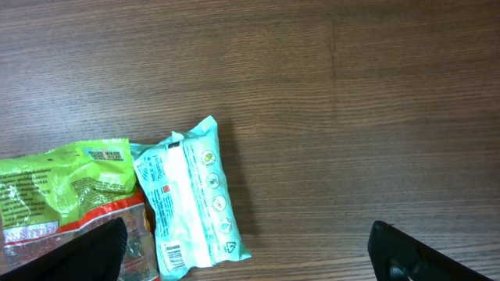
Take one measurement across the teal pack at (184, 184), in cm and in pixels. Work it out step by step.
Actual size ≈ 11.3 cm
Endpoints: (171, 134), (206, 266)
Apparent size = √((206 − 171)² + (266 − 134)²) = 137 px
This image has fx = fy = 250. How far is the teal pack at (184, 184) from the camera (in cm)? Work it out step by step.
Distance from the camera = focal length × actual size ÷ apparent size = 250 × 11.3 ÷ 137 = 20.6 cm
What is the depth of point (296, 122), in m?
0.234
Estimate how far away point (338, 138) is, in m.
0.232
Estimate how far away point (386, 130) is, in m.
0.231
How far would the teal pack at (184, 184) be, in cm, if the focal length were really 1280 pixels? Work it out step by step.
Distance from the camera = focal length × actual size ÷ apparent size = 1280 × 11.3 ÷ 137 = 105.6 cm
